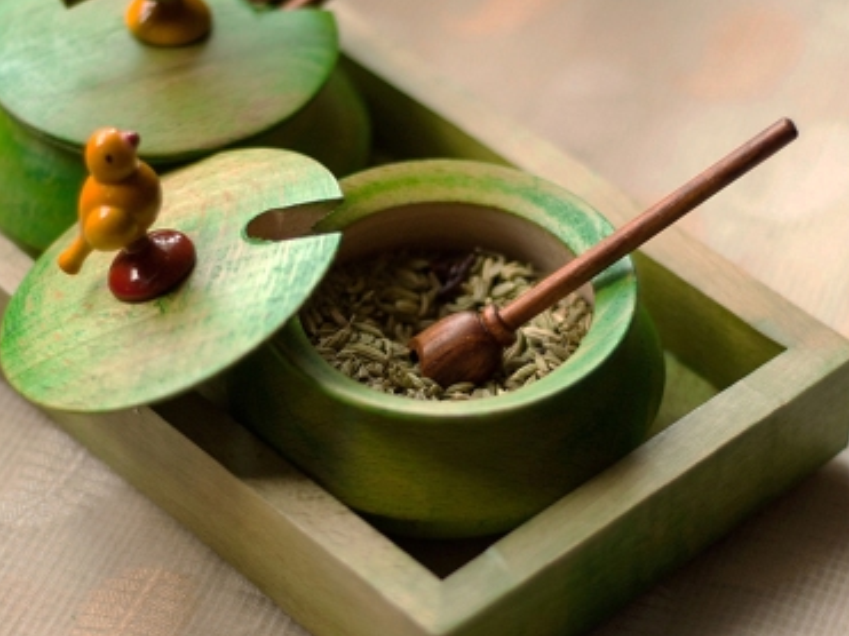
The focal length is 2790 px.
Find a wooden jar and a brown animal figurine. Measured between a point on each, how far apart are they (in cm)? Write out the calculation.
Wooden jar: at (461, 435), depth ≈ 52.3 cm
Brown animal figurine: at (127, 220), depth ≈ 52.1 cm
Gap in the image plane ≈ 7.4 cm
Depth gap = 52.3 - 52.1 = 0.2 cm
Total distance = √(gap in the image plane² + depth gap²) = √(7.4² + 0.2²) = 7.4 cm
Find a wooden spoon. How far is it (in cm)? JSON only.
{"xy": [497, 328], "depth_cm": 53.8}
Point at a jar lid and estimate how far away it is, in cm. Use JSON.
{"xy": [154, 78], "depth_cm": 58.4}
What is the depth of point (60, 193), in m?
0.588
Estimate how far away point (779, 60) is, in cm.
70.2
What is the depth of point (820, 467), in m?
0.580
